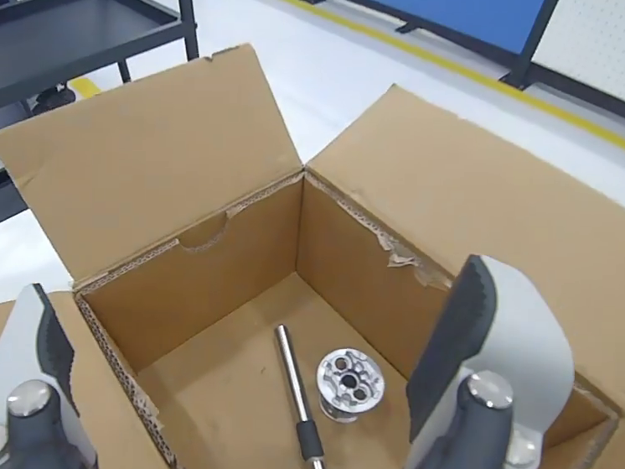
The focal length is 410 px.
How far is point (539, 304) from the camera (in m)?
0.085
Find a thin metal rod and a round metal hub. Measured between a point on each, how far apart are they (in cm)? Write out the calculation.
Thin metal rod: pixel (293, 377), depth ≈ 39.7 cm
Round metal hub: pixel (349, 385), depth ≈ 35.5 cm
Gap across the image ≈ 4.7 cm
Depth gap = 39.7 − 35.5 = 4.2 cm
Straight-line distance = √(gap across the image² + depth gap²) = √(4.7² + 4.2²) = 6.3 cm
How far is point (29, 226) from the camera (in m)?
0.559
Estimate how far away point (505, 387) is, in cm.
7.5
